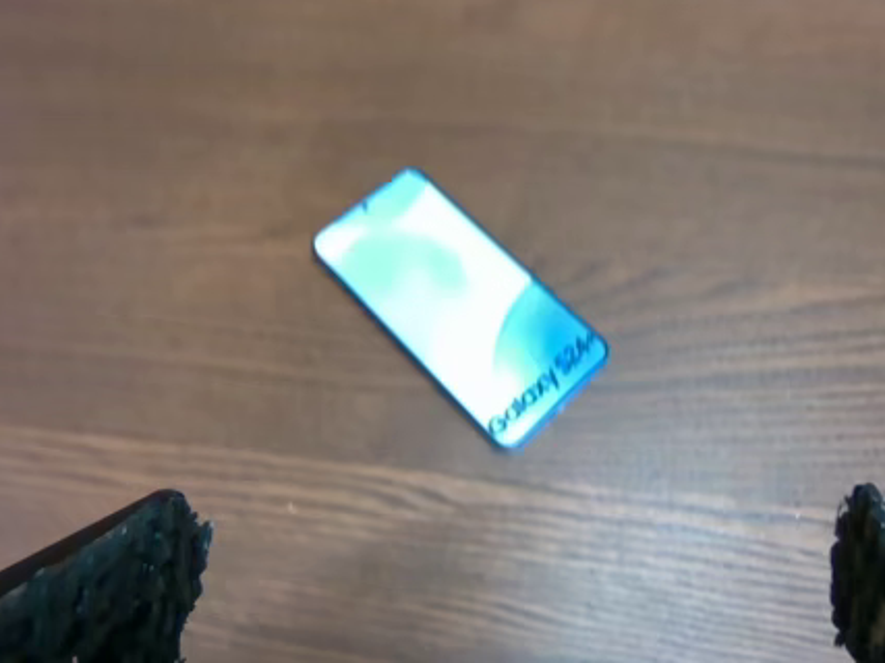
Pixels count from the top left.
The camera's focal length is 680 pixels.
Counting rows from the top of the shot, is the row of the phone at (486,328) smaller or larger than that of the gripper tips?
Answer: The row number is smaller for the phone at (486,328).
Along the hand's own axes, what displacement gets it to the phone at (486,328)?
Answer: The gripper should go 2.0 cm left, 9.5 cm down and 22.8 cm forward.
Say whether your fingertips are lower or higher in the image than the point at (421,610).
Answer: The fingertips are higher in the image.
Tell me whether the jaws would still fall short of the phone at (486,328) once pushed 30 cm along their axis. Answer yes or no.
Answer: No
